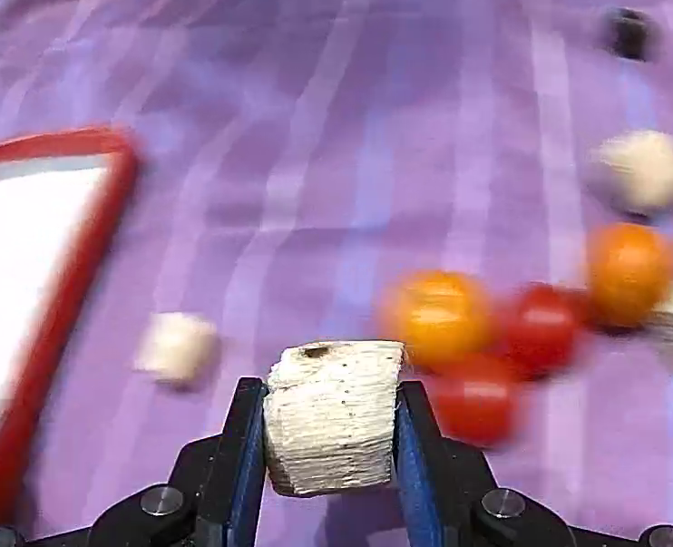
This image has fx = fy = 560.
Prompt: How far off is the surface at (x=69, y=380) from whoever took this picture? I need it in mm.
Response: approx. 235 millimeters

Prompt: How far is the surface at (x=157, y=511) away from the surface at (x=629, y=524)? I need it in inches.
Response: approx. 5.7 inches

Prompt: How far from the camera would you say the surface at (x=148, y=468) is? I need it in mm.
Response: approx. 204 millimeters

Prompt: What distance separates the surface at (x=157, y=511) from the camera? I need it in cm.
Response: approx. 7.6 centimeters

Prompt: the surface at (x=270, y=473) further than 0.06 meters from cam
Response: yes

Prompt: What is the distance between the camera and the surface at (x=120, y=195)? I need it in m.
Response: approx. 0.278 meters

